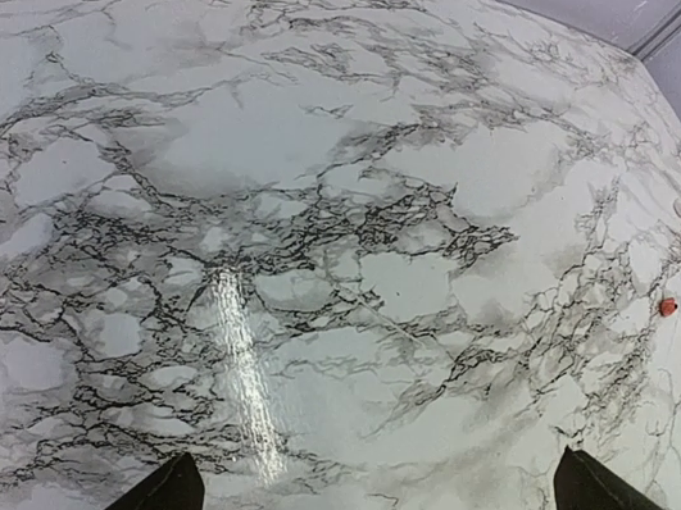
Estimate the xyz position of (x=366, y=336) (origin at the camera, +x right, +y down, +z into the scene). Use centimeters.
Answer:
(1.3, 4.2, 22.1)

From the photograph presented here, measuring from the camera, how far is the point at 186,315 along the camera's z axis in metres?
0.195

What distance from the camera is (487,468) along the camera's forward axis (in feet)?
0.687

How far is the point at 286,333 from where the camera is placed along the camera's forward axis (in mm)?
208

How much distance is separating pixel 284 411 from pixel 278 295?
0.189 feet

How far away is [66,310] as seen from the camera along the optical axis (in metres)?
0.176

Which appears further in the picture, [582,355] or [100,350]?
[582,355]

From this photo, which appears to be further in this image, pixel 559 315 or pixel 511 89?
pixel 511 89

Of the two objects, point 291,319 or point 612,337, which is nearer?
point 291,319

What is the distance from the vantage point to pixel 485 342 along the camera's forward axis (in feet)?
0.797

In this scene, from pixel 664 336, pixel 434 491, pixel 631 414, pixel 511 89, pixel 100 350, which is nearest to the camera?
pixel 100 350

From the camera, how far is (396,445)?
0.659 ft

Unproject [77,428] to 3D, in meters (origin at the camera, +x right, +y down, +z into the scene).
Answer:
(-0.117, 0.075, 0.157)

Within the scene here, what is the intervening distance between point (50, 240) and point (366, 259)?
17.0 cm

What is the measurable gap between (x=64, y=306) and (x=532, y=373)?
264mm

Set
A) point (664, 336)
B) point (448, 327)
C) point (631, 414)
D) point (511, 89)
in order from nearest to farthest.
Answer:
1. point (448, 327)
2. point (631, 414)
3. point (664, 336)
4. point (511, 89)

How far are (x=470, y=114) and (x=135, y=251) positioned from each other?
268mm

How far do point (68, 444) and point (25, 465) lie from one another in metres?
0.025

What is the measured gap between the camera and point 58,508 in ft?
0.456

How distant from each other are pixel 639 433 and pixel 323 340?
255 millimetres

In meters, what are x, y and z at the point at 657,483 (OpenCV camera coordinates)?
(0.244, 0.181, 0.241)

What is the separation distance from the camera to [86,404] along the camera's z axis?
163mm

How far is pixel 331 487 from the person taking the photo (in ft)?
0.599
